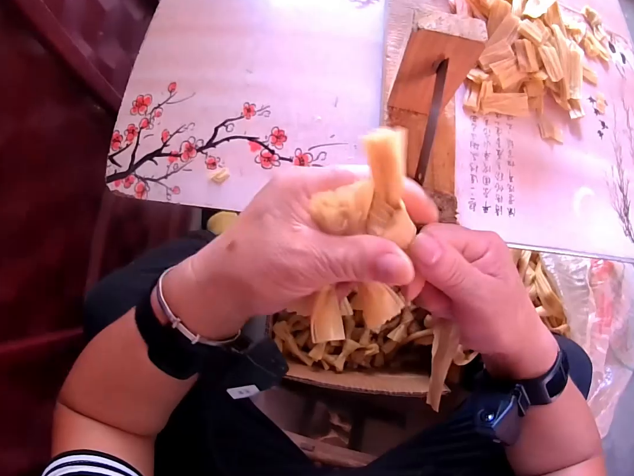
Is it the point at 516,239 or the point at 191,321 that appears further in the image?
the point at 516,239

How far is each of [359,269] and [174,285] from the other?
0.375 ft

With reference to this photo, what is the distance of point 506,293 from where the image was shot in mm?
194

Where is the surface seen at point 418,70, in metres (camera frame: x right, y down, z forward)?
(0.063, -0.105, 0.205)

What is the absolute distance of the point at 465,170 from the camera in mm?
287

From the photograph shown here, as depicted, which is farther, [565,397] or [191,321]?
[565,397]

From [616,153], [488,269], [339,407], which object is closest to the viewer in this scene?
[488,269]

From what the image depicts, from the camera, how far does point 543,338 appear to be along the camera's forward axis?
21.2cm

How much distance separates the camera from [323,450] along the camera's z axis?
460mm

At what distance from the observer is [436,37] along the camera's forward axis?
0.554ft

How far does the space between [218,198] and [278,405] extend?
1.861ft

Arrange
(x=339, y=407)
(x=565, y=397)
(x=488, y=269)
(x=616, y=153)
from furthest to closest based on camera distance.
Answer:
(x=339, y=407)
(x=616, y=153)
(x=565, y=397)
(x=488, y=269)

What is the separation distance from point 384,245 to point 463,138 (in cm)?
17.9

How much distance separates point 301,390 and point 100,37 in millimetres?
722

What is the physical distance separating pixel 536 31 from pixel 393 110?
0.18 m

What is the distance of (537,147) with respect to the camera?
11.54 inches

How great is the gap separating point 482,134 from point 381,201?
0.573 feet

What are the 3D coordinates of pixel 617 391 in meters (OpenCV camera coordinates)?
(0.581, 0.308, 0.480)

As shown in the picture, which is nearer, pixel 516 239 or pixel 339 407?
pixel 516 239

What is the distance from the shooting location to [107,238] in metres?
0.44

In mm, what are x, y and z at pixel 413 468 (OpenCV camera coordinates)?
(111, 277, 361)

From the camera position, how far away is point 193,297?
0.20 meters

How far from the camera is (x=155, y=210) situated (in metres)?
0.64
